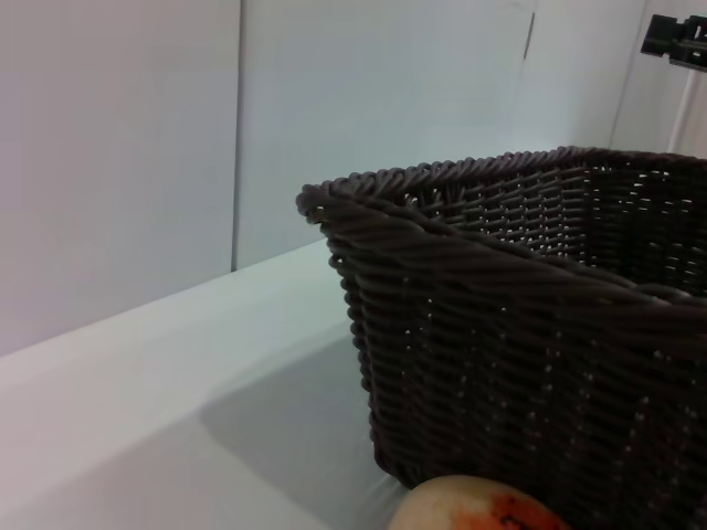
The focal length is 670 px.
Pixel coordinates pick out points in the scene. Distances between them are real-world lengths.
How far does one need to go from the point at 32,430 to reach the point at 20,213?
0.108 m

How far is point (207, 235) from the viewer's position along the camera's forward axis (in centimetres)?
45.8

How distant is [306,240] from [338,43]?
6.29 inches

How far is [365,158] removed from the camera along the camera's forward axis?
1.886ft

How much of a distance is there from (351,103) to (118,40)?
0.699 ft

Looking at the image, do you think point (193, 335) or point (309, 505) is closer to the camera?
point (309, 505)

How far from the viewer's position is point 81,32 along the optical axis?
13.22 inches

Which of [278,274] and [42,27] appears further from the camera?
[278,274]

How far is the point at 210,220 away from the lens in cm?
45.5

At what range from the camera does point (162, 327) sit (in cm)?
42.1

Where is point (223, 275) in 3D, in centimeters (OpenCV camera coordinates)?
(-8.9, 0.6, 49.0)

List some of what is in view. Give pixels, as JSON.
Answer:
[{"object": "egg yolk pastry", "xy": [477, 508]}]

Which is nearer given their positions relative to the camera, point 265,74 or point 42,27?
point 42,27

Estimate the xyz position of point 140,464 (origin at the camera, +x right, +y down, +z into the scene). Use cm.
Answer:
(-9.4, 9.0, 31.1)

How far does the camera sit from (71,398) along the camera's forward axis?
13.78 inches

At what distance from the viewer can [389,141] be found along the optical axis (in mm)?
591

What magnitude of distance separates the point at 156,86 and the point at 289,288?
0.568ft

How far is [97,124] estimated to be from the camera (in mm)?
360
